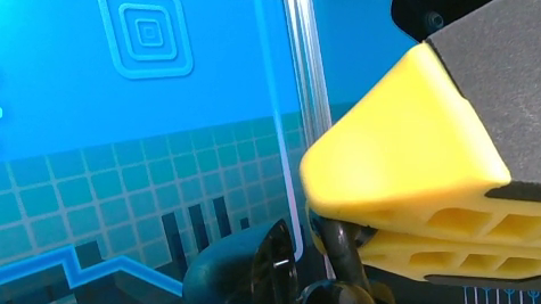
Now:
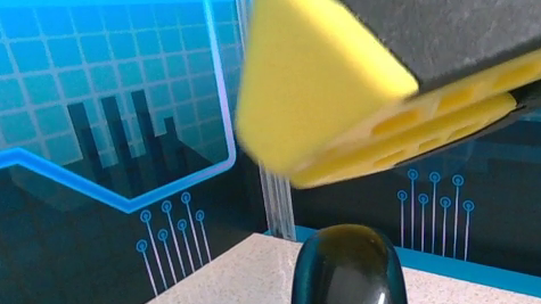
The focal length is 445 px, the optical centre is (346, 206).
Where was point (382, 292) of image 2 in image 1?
moved
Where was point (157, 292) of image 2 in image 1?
out of view
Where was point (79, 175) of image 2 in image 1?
[168, 276]
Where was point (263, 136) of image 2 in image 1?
moved
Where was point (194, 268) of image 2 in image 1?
out of view
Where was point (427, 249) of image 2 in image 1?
out of view
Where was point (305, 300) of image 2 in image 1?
on the gripper
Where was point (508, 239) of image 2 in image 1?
out of view
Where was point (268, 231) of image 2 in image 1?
out of view
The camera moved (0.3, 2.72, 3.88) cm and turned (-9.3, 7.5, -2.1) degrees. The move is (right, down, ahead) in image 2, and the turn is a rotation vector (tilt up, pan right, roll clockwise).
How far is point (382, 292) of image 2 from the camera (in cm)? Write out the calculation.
In image 1: it moved, so can't triangulate
Depth ≈ 7.0 cm
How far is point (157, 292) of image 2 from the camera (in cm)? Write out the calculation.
In image 1: out of view, so can't triangulate
Depth ≈ 67.0 cm
